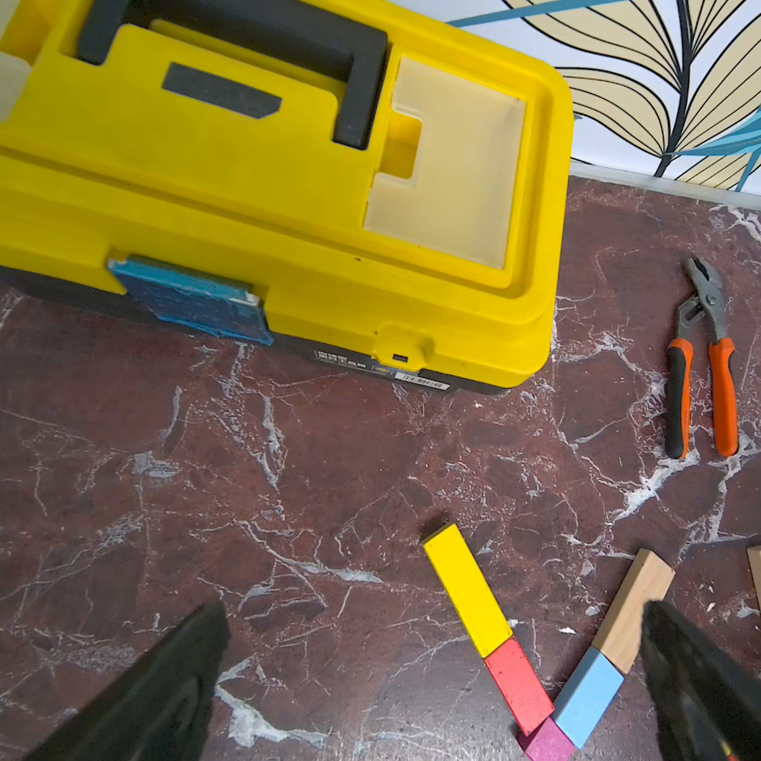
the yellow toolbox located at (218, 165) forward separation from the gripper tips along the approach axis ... 6 inches
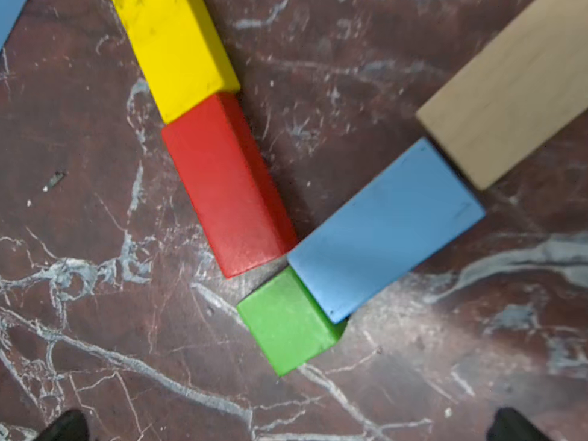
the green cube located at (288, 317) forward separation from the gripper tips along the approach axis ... 2 inches
